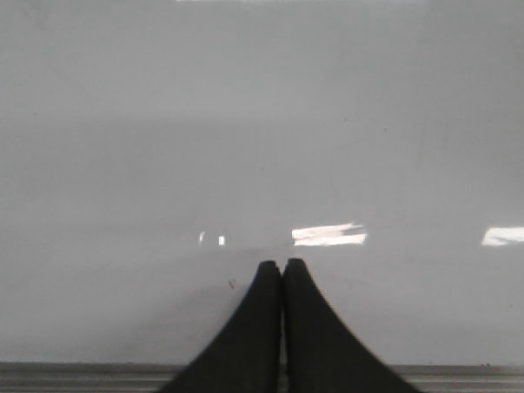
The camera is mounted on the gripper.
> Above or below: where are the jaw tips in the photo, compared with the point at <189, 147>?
Below
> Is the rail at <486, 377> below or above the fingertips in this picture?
Below
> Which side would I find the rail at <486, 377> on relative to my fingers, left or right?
Right
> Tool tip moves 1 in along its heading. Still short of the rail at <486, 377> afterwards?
No
